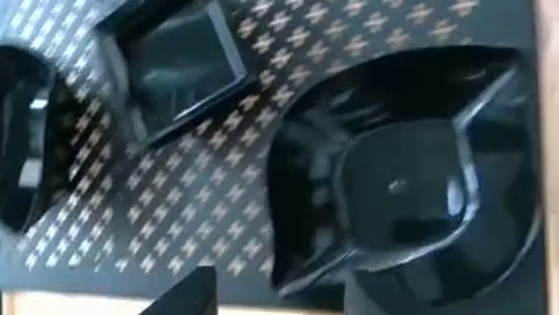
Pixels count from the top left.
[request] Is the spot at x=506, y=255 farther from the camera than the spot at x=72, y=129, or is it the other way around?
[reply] The spot at x=72, y=129, by depth.
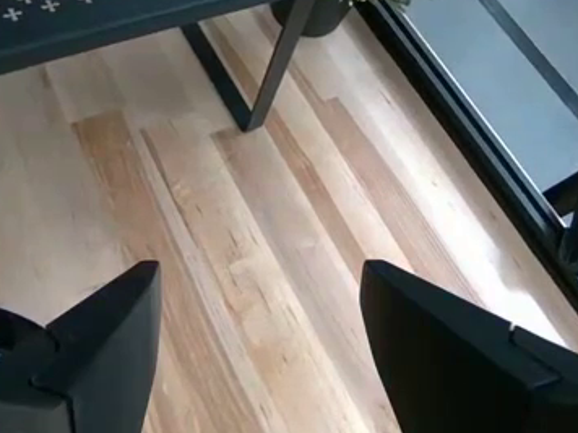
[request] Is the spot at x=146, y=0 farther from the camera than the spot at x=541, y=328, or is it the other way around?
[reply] The spot at x=541, y=328, by depth.
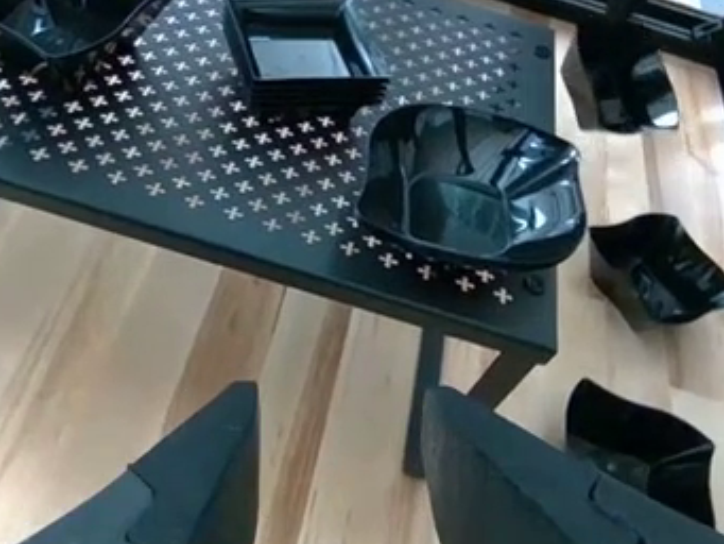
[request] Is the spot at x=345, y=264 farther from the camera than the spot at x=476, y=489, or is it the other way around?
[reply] The spot at x=345, y=264, by depth.
